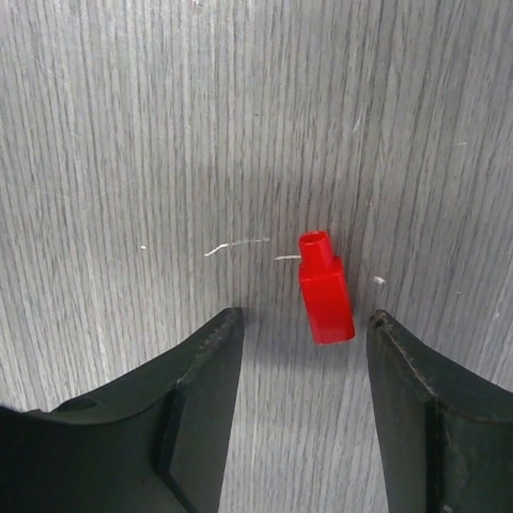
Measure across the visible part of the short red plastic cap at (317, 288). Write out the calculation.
True size ≈ 1.3 cm
Edge pixels: (301, 292), (345, 282)
Size in the image = √((345 - 301)² + (292 - 282)²) = 45 px
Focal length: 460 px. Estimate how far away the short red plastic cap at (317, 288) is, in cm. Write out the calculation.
Depth = focal length · true size / size in the image = 460 · 1.3 / 45 = 13.3 cm
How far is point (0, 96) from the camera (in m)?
0.121
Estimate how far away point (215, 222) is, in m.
0.137
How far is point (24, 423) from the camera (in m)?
0.042
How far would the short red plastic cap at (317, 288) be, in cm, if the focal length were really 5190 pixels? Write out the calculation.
Depth = focal length · true size / size in the image = 5190 · 1.3 / 45 = 149.9 cm
